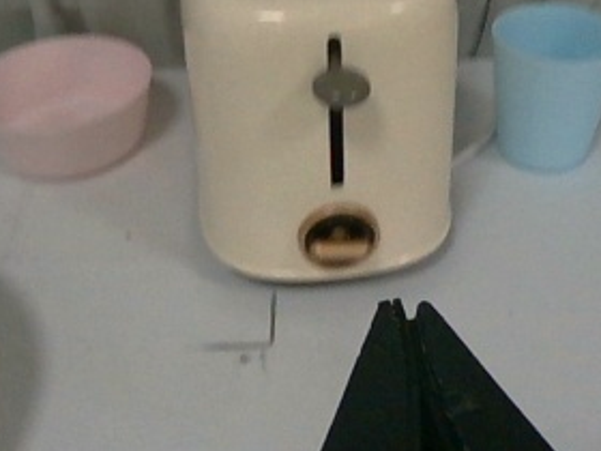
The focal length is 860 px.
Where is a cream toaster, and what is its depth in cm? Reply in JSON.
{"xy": [323, 61], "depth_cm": 37.6}
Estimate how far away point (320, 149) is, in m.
0.397
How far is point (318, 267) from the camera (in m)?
0.426
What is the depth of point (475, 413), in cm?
7.8
